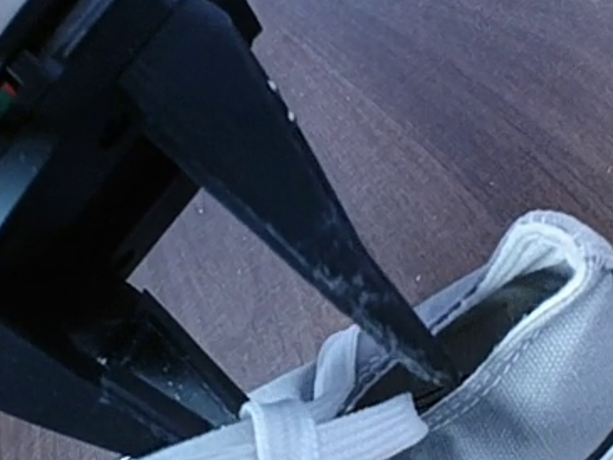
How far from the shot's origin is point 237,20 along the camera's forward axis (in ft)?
0.405

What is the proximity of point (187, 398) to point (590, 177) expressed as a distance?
0.485 ft

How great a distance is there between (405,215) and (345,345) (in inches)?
3.56

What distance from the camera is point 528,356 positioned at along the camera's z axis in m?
0.106

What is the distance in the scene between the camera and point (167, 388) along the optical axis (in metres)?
0.125

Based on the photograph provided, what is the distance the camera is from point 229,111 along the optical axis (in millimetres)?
87

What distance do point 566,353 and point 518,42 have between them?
16.8 cm

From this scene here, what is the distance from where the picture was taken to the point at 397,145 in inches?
9.49

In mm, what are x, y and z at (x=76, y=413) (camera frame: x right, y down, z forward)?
(-40, 33, 92)

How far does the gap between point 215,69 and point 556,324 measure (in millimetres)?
77

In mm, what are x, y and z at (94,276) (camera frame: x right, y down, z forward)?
(-49, 11, 127)

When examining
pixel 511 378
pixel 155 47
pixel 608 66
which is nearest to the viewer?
pixel 155 47

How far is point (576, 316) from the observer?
9.9cm

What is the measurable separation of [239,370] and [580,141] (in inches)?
6.29

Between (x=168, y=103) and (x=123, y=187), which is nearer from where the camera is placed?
(x=168, y=103)

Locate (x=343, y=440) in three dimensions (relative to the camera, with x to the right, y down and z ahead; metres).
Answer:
(0.007, 0.035, 0.090)

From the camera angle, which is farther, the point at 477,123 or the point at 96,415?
the point at 477,123

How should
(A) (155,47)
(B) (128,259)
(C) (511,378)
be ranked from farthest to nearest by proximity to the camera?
(B) (128,259)
(C) (511,378)
(A) (155,47)

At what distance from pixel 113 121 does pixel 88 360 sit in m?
0.043

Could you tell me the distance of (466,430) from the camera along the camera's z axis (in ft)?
0.371

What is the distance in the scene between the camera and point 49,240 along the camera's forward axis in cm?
10.2

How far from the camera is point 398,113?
9.81 inches

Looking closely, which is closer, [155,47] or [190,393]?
[155,47]
